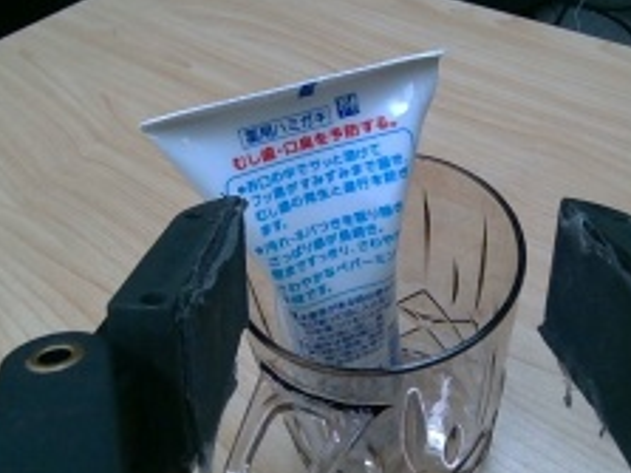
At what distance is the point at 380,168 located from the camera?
12.8 centimetres

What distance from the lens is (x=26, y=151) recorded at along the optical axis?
39.2 centimetres

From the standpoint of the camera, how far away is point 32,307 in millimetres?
299

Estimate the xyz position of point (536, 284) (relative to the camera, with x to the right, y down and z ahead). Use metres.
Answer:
(0.097, 0.021, 0.266)

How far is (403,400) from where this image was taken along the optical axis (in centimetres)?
14.2

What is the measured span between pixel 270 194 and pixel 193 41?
374 millimetres

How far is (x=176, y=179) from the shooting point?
0.352m

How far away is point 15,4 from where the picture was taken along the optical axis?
0.900 metres

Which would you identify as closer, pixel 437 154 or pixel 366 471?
pixel 366 471

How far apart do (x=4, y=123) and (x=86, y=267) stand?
16.7 cm

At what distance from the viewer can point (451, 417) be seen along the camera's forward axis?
157 mm

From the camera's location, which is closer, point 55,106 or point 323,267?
point 323,267

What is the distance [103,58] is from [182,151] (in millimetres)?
393

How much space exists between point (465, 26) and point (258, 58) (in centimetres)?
14.9

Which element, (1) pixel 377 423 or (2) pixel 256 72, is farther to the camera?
(2) pixel 256 72

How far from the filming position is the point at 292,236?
0.428 feet

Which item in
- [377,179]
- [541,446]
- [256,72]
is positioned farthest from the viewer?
[256,72]

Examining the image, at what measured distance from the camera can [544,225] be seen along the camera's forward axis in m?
0.290

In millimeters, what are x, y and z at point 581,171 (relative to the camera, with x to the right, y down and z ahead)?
(139, -34, 312)

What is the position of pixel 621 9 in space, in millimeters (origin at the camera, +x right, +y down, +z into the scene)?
(862, -638, 1666)

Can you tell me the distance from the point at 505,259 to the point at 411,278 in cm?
5.3

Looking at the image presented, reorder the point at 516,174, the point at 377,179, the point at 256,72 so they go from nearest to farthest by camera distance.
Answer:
the point at 377,179, the point at 516,174, the point at 256,72

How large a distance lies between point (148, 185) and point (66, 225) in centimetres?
4.8
